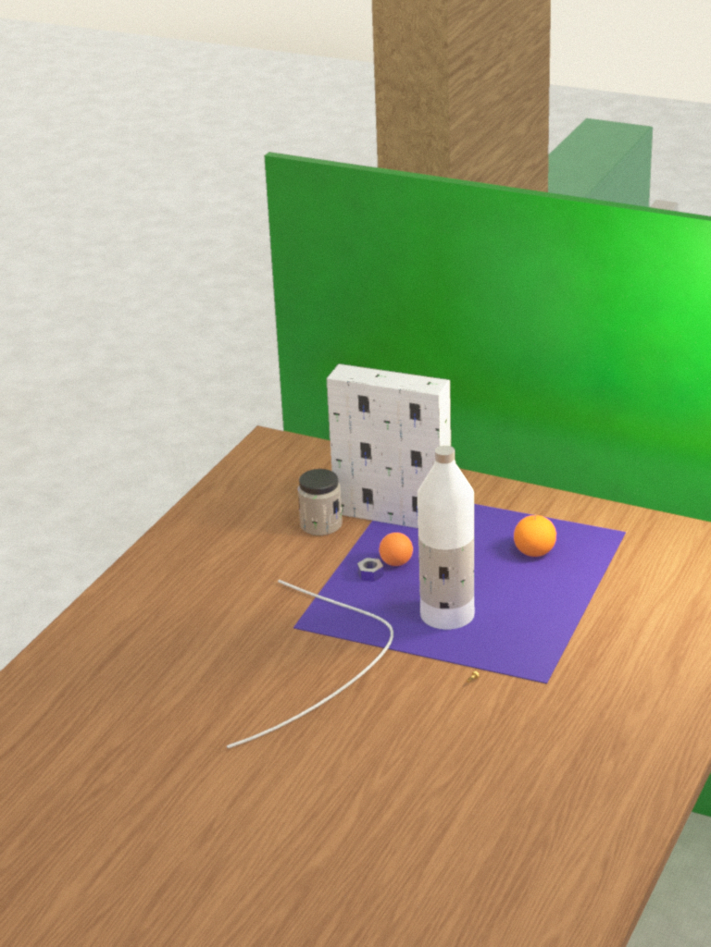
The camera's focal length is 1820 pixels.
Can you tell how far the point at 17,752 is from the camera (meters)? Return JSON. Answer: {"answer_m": 2.72}
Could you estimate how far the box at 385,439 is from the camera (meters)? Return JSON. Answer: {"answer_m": 3.13}
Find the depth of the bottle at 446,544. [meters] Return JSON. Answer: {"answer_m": 2.85}
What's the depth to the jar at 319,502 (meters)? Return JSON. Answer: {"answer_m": 3.15}
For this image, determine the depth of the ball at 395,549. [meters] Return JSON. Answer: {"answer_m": 3.06}
